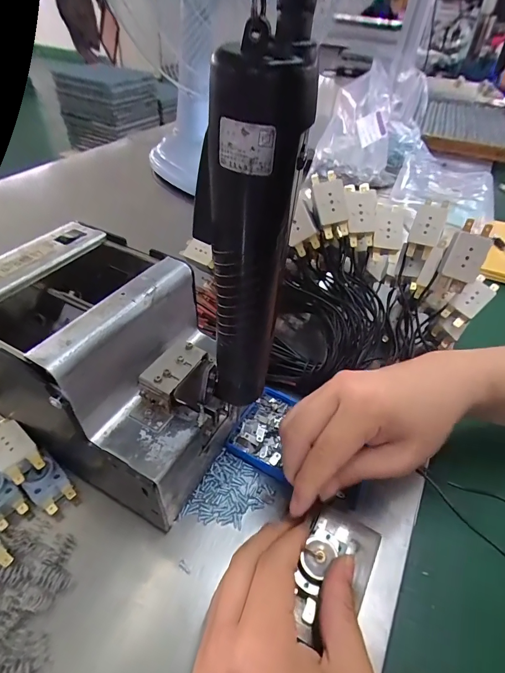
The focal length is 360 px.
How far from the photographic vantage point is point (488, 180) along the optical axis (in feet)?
2.579

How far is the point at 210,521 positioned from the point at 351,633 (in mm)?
119

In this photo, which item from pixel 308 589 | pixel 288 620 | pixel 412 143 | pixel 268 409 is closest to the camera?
pixel 288 620

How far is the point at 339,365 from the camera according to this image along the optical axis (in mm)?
350

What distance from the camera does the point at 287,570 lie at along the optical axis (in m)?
0.198

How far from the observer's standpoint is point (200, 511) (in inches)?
10.91

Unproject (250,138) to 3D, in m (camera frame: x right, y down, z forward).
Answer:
(-0.001, -0.068, 0.126)

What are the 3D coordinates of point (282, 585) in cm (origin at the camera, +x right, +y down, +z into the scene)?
(1.5, 12.8, 18.8)

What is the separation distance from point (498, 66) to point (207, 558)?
193.5cm

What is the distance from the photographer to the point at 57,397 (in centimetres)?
20.1

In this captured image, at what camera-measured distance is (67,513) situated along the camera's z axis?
281mm

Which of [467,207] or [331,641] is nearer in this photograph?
[331,641]

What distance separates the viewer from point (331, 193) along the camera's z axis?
1.047ft

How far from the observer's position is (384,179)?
30.54 inches

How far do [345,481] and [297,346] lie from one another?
20.7 centimetres

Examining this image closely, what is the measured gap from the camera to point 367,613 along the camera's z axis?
0.786 feet

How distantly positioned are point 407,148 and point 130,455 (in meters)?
0.922

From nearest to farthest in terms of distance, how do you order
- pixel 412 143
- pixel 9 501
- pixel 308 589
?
pixel 308 589 < pixel 9 501 < pixel 412 143

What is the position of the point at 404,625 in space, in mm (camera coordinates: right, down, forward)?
(103, 197, 248)

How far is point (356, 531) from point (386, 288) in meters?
0.273

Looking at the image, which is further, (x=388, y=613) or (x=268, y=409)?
(x=268, y=409)

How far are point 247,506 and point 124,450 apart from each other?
0.368 ft
